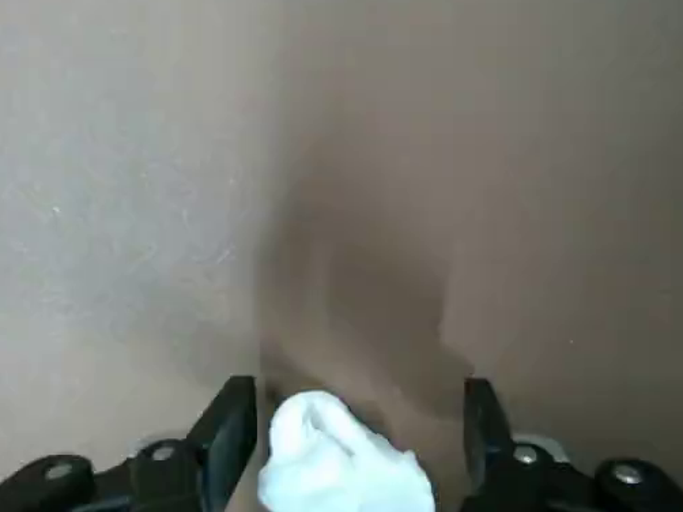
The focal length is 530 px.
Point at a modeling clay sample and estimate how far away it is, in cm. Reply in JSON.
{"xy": [344, 486], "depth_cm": 13.9}
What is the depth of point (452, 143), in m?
0.14
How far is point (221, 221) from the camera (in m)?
0.15
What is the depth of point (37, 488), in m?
0.09
